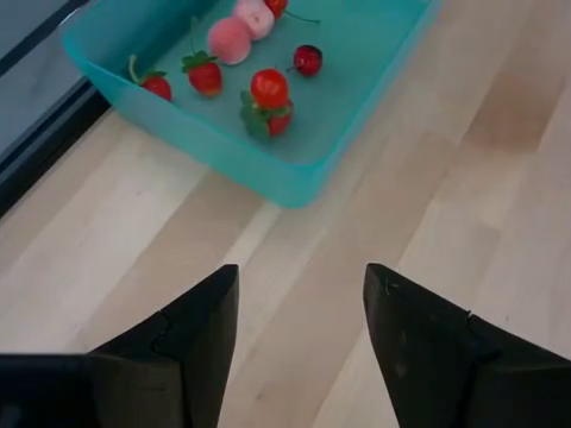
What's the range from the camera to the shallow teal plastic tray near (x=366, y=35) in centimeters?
Around 31.8 cm.

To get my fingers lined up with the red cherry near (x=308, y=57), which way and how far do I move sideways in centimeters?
1.9 cm right.

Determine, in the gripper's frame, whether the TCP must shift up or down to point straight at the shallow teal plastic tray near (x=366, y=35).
Up.

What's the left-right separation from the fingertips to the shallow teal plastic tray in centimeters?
7.1 cm right.

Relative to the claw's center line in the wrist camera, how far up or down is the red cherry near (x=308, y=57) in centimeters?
7.1 cm up.

